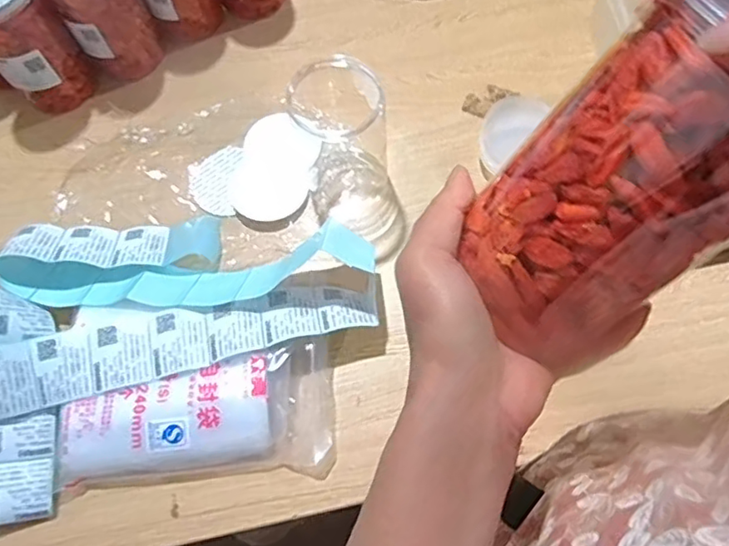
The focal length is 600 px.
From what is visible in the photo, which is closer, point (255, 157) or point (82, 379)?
point (82, 379)

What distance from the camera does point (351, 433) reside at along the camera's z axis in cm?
54.6

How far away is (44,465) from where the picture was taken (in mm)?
526

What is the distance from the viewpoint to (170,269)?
58.8 centimetres

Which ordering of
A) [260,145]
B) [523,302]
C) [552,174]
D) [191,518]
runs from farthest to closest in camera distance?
[260,145]
[191,518]
[523,302]
[552,174]

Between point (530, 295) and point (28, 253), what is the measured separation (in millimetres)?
493

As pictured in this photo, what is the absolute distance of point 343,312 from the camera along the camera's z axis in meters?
0.545

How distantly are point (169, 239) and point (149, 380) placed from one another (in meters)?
0.152

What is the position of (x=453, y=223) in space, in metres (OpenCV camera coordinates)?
(0.039, -0.022, 0.257)

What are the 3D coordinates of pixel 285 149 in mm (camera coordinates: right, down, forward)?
(-85, -134, 638)

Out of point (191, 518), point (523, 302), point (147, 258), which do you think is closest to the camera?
point (523, 302)

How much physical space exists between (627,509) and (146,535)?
1.400ft

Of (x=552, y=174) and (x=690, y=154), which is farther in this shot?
(x=552, y=174)

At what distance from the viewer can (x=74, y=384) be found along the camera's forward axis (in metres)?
0.531

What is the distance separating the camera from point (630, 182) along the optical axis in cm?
20.0

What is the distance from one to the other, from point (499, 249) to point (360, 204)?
394 millimetres

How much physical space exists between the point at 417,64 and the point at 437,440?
553 millimetres

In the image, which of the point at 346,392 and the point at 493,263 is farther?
the point at 346,392

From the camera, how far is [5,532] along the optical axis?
51.9 centimetres

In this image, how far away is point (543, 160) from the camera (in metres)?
0.225

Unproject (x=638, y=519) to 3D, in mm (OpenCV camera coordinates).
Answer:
(101, 90, 219)

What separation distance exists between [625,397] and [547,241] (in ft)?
1.280

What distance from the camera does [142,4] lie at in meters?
0.646
